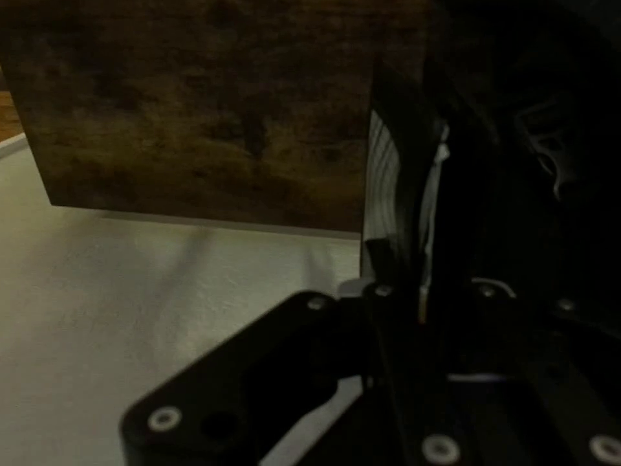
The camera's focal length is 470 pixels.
Tell me how far into the scene the backpack at (592, 227) sits, measured from the camera.
A: 7.7 inches
B: 13.5 inches

A

Compute the norm of the vector from the surface at (151, 311) to the backpack at (592, 227).
A: 10.1 inches
B: 15.6 inches

B

Does the gap between the lens and the surface at (50, 147) exceed 18 inches?
A: Yes
B: No

A

